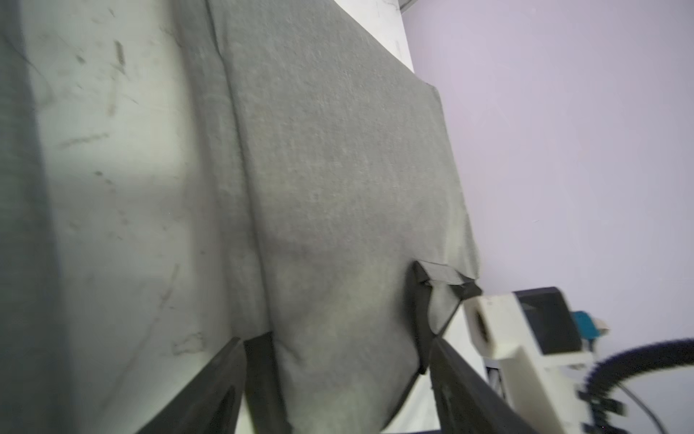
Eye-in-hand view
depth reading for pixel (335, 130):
0.168 metres
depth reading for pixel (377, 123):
0.217 metres
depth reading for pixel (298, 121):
0.141 metres
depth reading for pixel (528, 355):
0.136 metres
